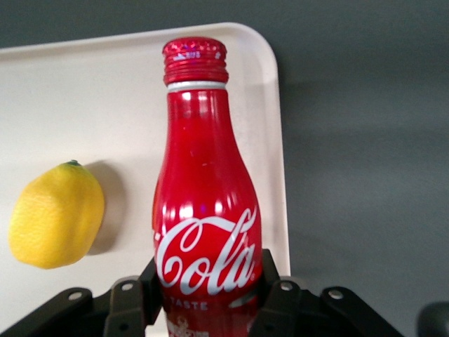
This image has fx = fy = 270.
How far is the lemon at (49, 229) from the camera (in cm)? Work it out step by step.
Actual size ≈ 7.4 cm
Endpoints: (33, 265), (81, 165)
Size in the image = √((81 − 33)² + (265 − 165)²) = 111 px
Depth = focal length × actual size ÷ size in the image = 270 × 7.4 ÷ 111 = 18.0 cm
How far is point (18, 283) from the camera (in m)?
0.238
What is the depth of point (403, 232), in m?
0.218
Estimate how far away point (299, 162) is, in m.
0.213
